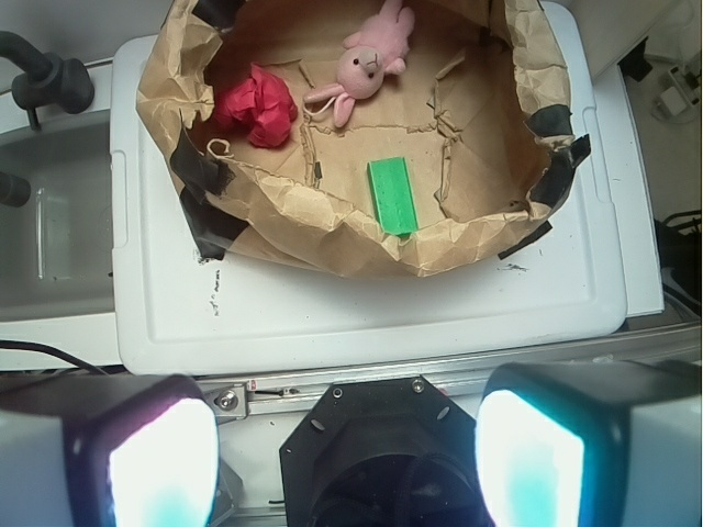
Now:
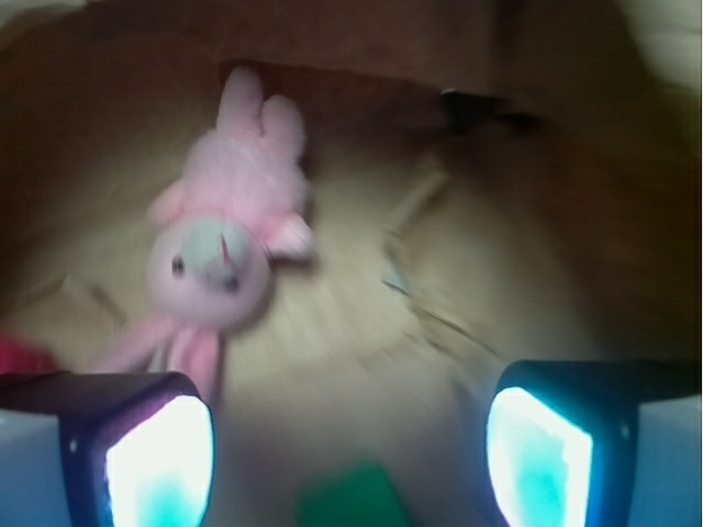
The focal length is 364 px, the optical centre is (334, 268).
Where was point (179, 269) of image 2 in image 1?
[356, 63]
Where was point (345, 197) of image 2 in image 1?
[421, 62]
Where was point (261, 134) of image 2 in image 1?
[397, 21]
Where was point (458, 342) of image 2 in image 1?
[450, 134]
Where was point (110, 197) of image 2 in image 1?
[322, 32]
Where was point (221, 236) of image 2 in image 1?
[376, 54]
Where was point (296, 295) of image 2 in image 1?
[387, 96]
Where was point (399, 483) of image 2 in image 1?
[409, 177]
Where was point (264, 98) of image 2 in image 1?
[402, 7]
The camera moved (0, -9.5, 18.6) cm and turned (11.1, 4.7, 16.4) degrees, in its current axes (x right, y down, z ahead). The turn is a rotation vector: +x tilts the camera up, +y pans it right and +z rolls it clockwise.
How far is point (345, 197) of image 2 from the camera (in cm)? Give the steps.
Same point in image 1: (421, 62)
Lens distortion: too large to triangulate
Depth by eye ≈ 13.8 cm
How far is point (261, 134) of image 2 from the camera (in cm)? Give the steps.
Same point in image 1: (397, 21)
Lens distortion: too large to triangulate
Depth by eye ≈ 11.6 cm
